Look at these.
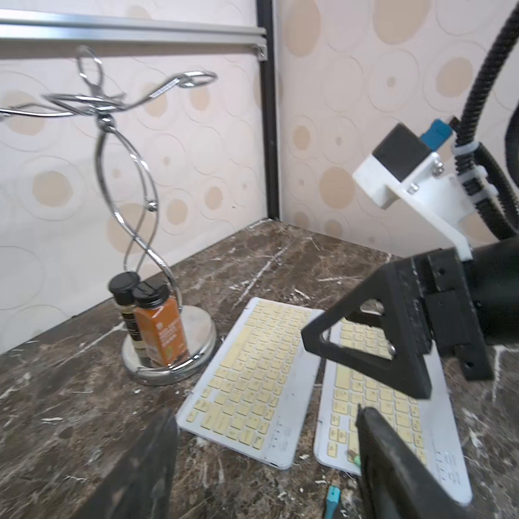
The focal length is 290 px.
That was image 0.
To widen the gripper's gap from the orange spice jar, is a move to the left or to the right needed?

right

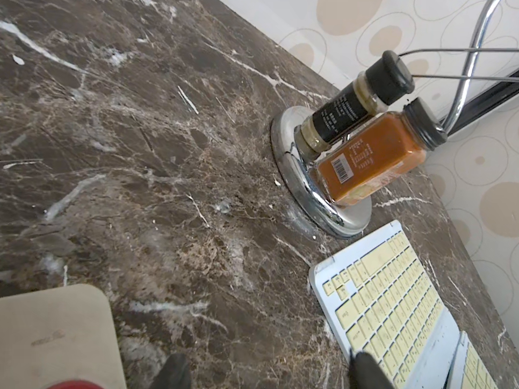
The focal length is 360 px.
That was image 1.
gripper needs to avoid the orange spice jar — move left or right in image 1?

left

